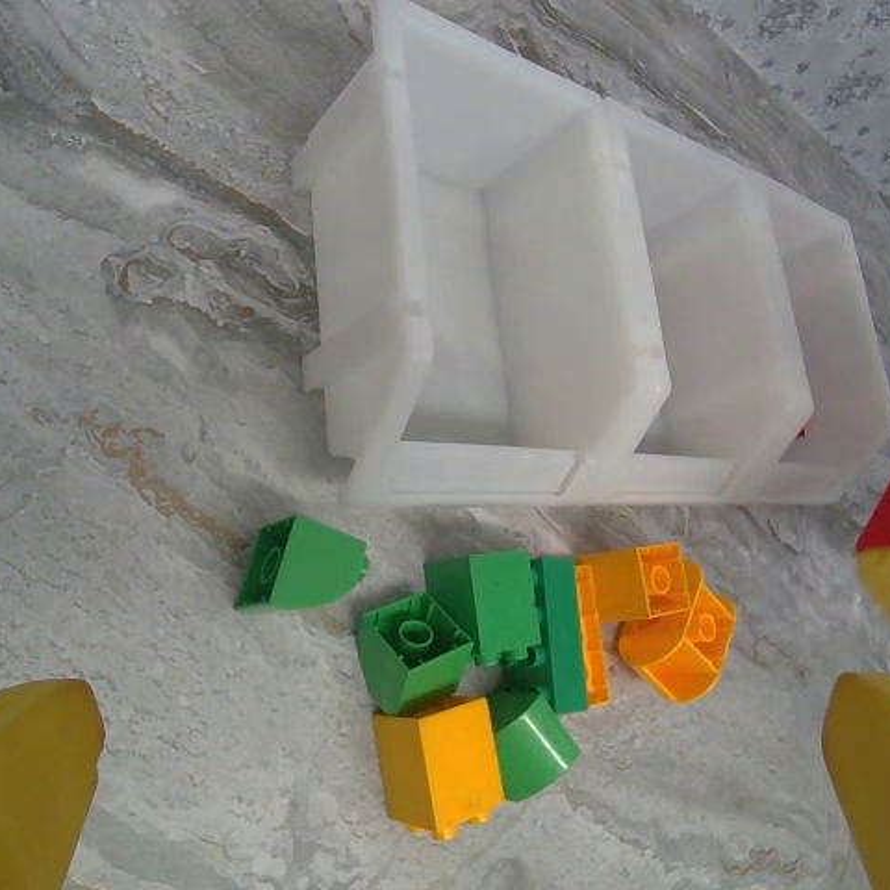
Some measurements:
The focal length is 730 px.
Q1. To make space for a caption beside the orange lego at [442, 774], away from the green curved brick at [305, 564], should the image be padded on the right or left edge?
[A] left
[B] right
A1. [B]

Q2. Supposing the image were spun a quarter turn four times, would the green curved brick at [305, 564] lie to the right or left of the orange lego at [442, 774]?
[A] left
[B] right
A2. [A]

